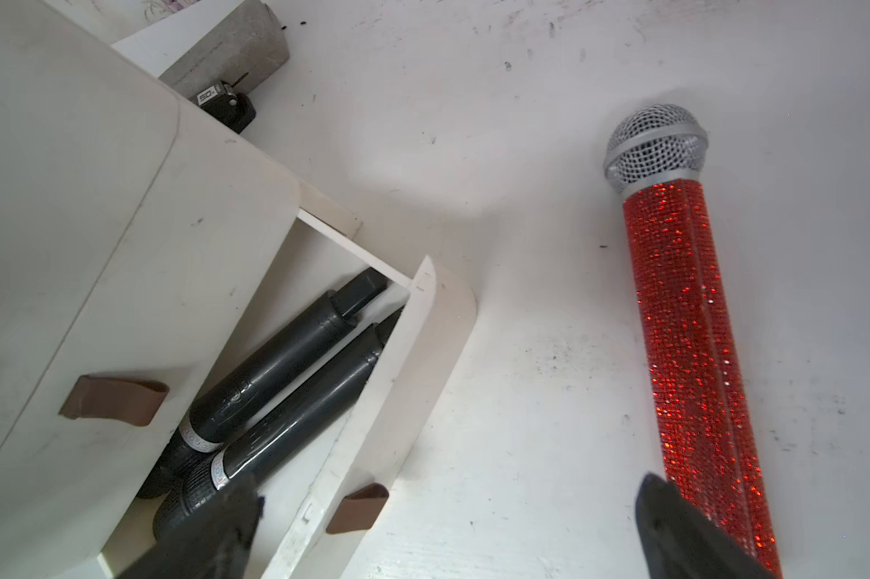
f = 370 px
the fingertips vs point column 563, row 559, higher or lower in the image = higher
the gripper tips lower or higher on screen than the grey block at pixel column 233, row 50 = lower
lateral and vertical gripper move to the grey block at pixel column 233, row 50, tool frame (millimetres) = 207 to the left / 115 up
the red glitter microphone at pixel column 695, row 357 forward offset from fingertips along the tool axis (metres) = 0.083
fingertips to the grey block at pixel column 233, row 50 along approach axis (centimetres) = 35.7
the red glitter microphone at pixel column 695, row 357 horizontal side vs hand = right
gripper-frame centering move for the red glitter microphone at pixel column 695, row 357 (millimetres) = 119 to the right / 21 down
